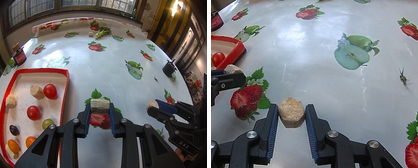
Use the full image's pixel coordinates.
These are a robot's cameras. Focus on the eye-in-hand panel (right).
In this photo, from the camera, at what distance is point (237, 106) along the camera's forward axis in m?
0.19

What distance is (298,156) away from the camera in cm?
14.5

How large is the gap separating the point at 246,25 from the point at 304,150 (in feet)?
1.18

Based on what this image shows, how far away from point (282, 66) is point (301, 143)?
0.13 metres

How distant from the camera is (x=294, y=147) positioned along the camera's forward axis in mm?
152

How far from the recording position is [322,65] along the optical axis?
219 millimetres

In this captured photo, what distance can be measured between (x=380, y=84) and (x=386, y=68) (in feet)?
0.11

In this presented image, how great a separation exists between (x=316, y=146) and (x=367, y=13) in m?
0.34

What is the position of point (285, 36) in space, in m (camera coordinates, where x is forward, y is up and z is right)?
(0.273, 0.098, -0.058)

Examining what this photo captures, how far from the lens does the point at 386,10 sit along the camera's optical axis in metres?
0.31

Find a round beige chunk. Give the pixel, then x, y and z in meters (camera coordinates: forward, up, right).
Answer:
(291, 115), at (0.114, -0.026, -0.018)

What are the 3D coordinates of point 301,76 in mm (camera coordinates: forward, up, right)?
(211, 12, -19)

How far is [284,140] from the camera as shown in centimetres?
15.7

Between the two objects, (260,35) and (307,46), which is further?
(260,35)

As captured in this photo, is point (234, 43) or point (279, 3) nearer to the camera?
point (234, 43)

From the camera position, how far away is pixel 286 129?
165mm

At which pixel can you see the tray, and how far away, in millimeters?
(240, 49), 239 millimeters

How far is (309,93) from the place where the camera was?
0.19 meters

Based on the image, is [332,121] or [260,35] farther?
[260,35]
